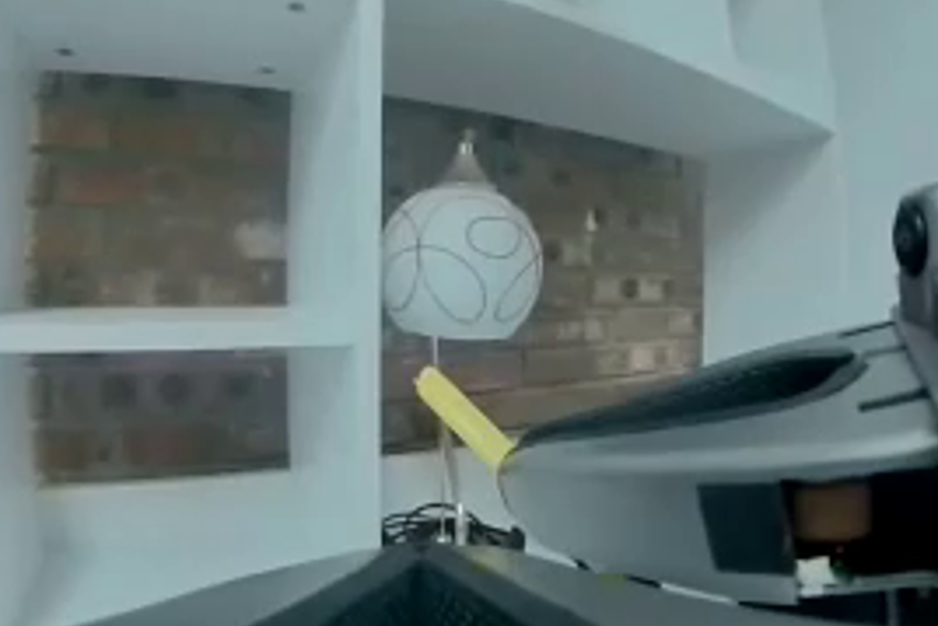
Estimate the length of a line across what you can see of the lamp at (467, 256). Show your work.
Physical size ≈ 12.4 cm
Edges: (401, 330), (513, 206)
Size in pixels = √((513 − 401)² + (330 − 206)²) = 167 px
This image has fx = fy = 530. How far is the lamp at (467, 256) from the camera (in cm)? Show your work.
Distance from the camera = focal length × physical size / size in pixels = 530 × 12.4 / 167 = 39.4 cm
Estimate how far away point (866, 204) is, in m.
0.59
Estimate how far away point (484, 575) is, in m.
0.09
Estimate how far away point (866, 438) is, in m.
0.07
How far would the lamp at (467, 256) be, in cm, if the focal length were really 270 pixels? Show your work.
Distance from the camera = focal length × physical size / size in pixels = 270 × 12.4 / 167 = 20.0 cm
